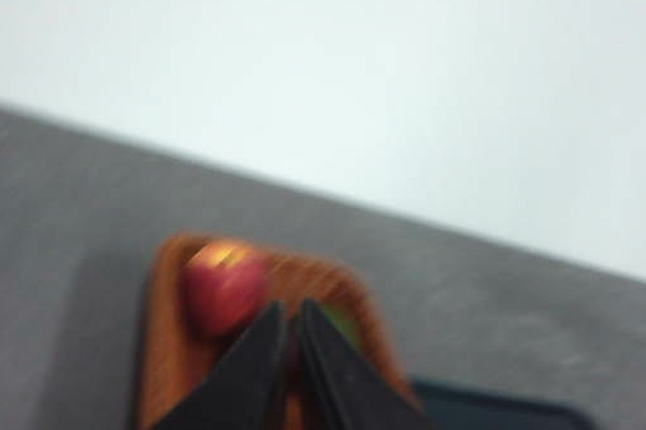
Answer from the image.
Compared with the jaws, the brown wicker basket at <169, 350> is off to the left.
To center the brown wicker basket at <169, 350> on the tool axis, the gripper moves 0.084 m left and 0.173 m down.
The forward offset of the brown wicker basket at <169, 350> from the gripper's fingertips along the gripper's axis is 0.219 m.
